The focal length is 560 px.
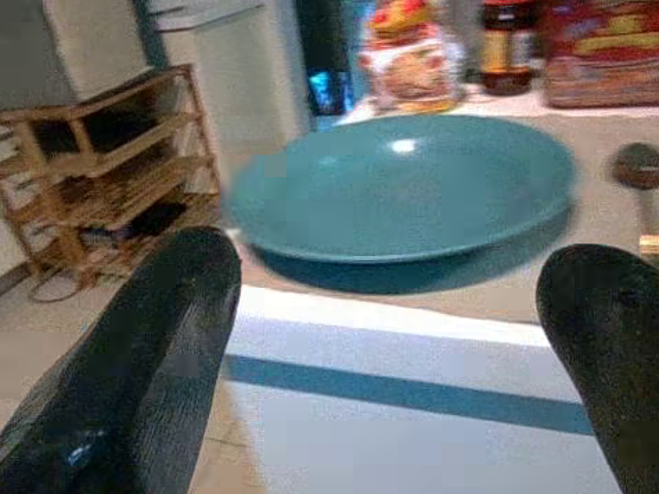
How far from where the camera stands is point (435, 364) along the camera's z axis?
287 millimetres

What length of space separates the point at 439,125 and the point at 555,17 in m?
0.17

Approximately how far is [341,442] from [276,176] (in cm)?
19.0

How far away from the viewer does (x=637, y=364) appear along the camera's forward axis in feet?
0.24

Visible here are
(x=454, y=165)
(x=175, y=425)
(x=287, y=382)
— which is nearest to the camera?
(x=175, y=425)

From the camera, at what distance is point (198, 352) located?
0.270 feet

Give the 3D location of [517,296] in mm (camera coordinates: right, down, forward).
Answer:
(96, 25, 287)

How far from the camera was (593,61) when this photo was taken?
0.50 meters

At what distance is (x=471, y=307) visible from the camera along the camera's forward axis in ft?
0.94

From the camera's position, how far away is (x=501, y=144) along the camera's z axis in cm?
40.7

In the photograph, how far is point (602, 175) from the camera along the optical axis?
1.265ft

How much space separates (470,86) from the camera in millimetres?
642

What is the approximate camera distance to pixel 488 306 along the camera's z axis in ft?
0.93

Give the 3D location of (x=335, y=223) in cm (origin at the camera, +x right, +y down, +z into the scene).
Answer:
(0.4, -1.6, 38.1)

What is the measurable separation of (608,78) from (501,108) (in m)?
0.10

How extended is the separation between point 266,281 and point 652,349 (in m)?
0.28

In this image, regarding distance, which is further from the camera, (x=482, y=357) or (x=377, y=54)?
(x=377, y=54)

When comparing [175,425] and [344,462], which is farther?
[344,462]

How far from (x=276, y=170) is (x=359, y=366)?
17.9 centimetres

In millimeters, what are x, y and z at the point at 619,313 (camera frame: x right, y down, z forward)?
(40, 9, 77)

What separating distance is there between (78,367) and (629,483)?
0.07 meters

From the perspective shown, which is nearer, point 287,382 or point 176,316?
point 176,316

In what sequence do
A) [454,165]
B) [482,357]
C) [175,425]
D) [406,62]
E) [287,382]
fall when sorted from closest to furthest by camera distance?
[175,425] < [482,357] < [287,382] < [454,165] < [406,62]
